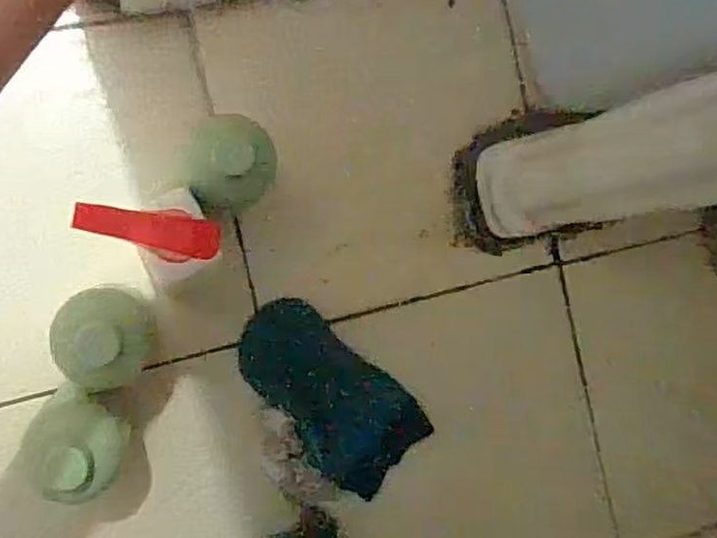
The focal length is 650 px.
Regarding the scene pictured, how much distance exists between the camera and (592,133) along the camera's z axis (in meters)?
0.530

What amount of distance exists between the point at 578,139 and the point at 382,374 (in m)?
0.259

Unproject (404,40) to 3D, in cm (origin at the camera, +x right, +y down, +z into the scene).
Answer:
(4.2, -22.1, 62.8)

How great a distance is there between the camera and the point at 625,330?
0.649m

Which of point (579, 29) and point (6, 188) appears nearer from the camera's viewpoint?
point (6, 188)

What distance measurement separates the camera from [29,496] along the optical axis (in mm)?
539

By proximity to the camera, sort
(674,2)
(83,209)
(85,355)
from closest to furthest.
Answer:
(83,209)
(85,355)
(674,2)

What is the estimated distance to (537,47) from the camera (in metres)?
0.618

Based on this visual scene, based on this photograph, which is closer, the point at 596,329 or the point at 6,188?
the point at 6,188

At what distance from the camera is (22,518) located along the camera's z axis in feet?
1.758

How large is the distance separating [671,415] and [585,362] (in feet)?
0.277

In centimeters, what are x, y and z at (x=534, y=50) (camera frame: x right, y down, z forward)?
(16.1, -20.4, 62.3)

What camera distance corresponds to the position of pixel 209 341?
1.841 feet

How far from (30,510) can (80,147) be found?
319 mm

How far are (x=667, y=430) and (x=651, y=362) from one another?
0.063m

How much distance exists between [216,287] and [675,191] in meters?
0.370

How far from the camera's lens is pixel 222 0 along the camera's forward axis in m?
0.549

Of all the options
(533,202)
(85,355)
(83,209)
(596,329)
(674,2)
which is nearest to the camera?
(83,209)

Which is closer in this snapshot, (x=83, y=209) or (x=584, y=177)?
(x=83, y=209)

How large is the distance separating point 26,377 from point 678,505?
0.601 metres

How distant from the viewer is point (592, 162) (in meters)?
0.537

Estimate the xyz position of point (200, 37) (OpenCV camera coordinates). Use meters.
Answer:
(-0.140, -0.204, 0.552)

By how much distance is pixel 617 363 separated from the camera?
660 millimetres
